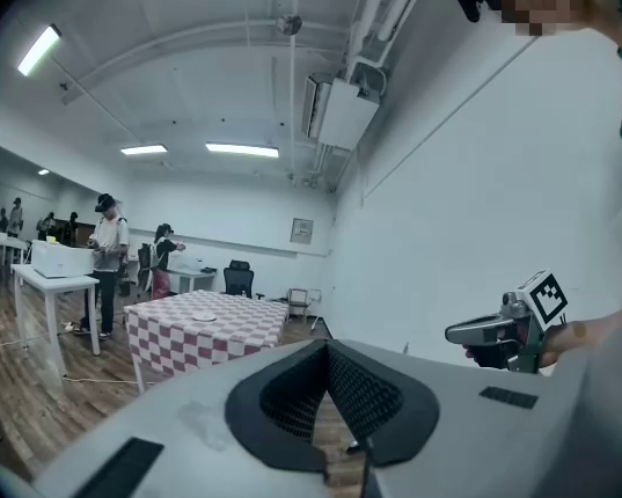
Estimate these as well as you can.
camera range to pixel (284, 108) = 7.3 ft
pixel (196, 112)/pixel (455, 350) farther from lens = Pixel (196, 112)
farthest of pixel (224, 246) and pixel (387, 173) = Pixel (224, 246)
pixel (472, 149) distance from lens = 2.0 ft
pixel (204, 209) camera depth = 12.2 ft
